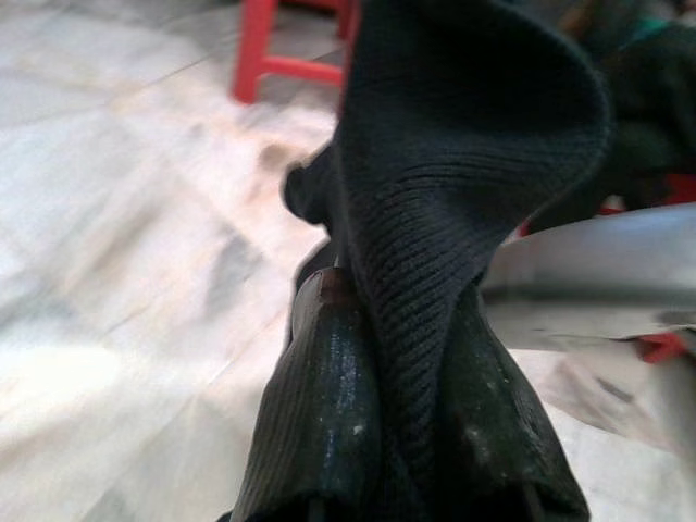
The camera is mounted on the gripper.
How far is pixel column 115, row 310 from me, looking through this camera? Answer: Close to 78.9 cm.
What is the distance between the camera and pixel column 257, row 249? Answer: It's about 91.4 cm away.
between pixel column 89, row 324 and pixel column 246, row 69 which is further from camera Answer: My answer is pixel column 246, row 69.
Ranking pixel column 571, row 410 and pixel column 434, row 233 by distance from the camera, which comes out farther? Answer: The farther one is pixel column 571, row 410.
For this image, determine the depth of pixel column 376, row 397. Answer: I'd estimate 5.8 cm.
what is distance between pixel column 115, row 310 and pixel column 376, row 397 Answer: Around 84.9 cm, point to point.
Straight-line distance, pixel column 257, row 249 to pixel column 246, row 69? Answer: Somewhere around 44.3 cm.
